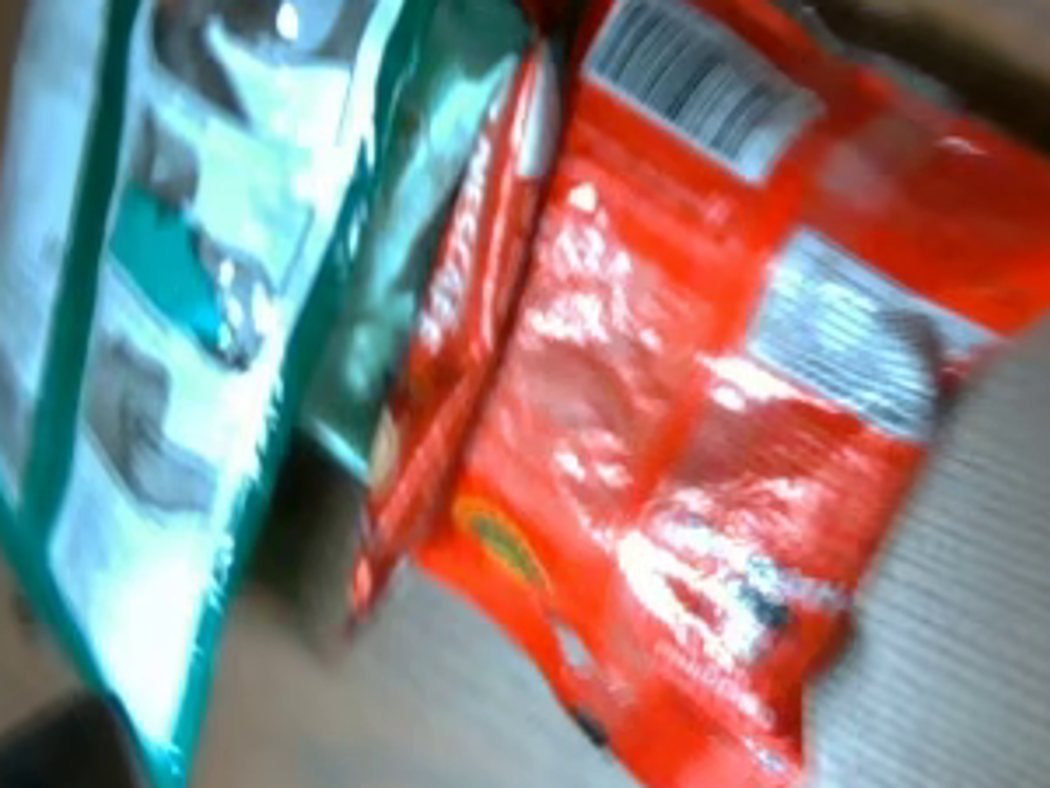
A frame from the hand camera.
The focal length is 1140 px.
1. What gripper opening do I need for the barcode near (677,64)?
2.0 centimetres
